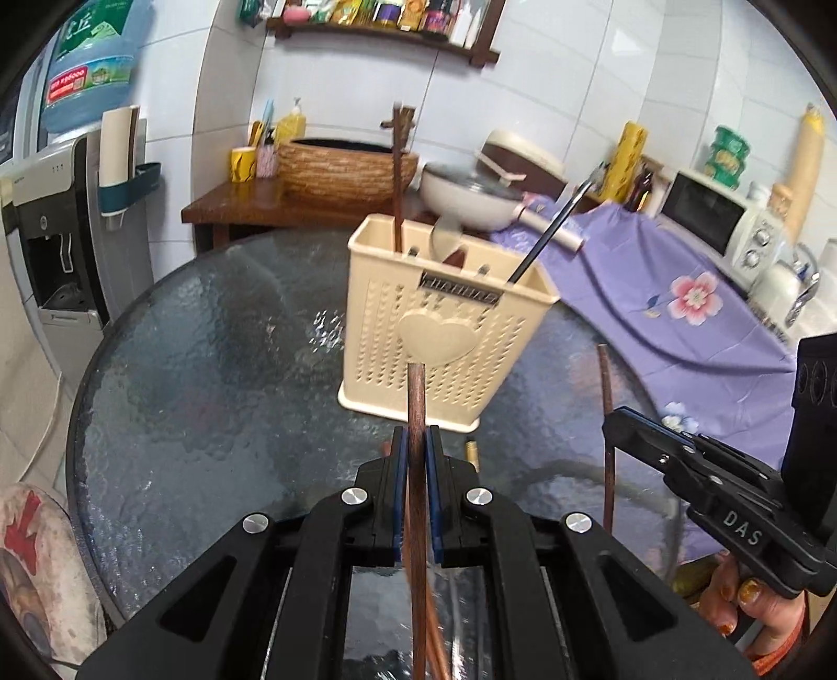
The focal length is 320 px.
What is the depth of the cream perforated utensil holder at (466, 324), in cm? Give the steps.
Physical span ≈ 13.0 cm
Edge pixels: (347, 307), (523, 350)
Apparent span = √((523 - 347)² + (350 - 307)²) = 181 px
Depth = focal length × physical span / apparent span = 320 × 13.0 / 181 = 23.0 cm
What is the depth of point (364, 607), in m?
0.163
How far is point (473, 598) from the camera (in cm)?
18.1
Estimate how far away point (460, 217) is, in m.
0.740
